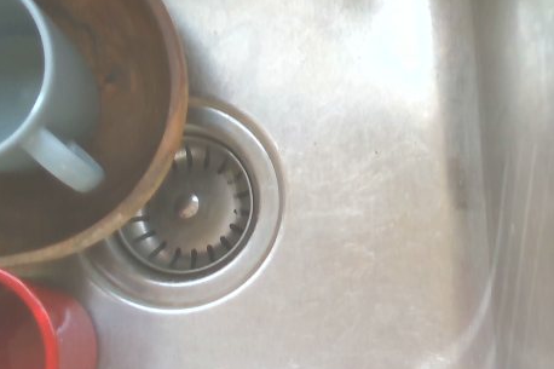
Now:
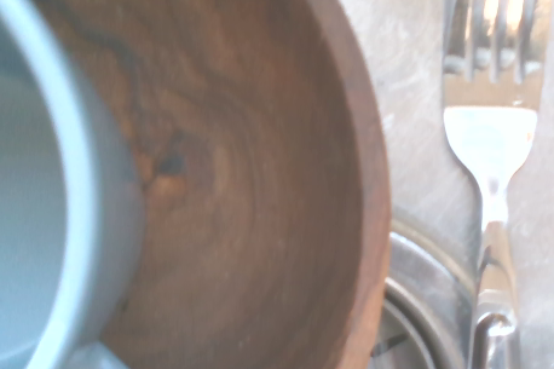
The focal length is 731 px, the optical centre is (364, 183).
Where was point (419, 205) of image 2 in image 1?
[232, 99]
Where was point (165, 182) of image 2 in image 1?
[109, 86]
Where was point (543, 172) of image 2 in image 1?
[292, 82]
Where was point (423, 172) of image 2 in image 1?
[235, 83]
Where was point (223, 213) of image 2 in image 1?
[134, 99]
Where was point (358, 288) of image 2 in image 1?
[172, 114]
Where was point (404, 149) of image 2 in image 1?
[225, 73]
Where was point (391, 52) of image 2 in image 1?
[218, 27]
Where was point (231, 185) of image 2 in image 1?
[137, 86]
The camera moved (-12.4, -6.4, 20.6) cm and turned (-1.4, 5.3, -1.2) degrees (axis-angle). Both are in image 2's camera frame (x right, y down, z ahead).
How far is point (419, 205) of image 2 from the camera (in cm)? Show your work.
Same point in image 1: (232, 99)
Lens distortion: small
Without the rotation = (232, 99) rotated by (1.4, -5.3, 1.2) degrees = (162, 75)
Disparity in x = 162 − 419 = -257 px
Pixels from centre = 162 − 364 = -202 px
Depth = (focal length × move right − pixels from centre × move ahead) / disparity = (731 × (-12.4) − (-202) × 20.6) / (-257) = (-9064.4 − (-4161.2)) / (-257) = -4903.2 / (-257) = 19.1 cm
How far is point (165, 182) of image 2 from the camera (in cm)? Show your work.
Same point in image 1: (109, 86)
Lens distortion: small
Without the rotation = (109, 86) rotated by (1.4, -5.3, 1.2) degrees = (32, 57)
Disparity in x = 32 − 165 = -133 px
Pixels from centre = 32 − 364 = -332 px
Depth = (focal length × move right − pixels from centre × move ahead) / disparity = (731 × (-12.4) − (-332) × 20.6) / (-133) = (-9064.4 − (-6839.2)) / (-133) = -2225.2 / (-133) = 16.7 cm
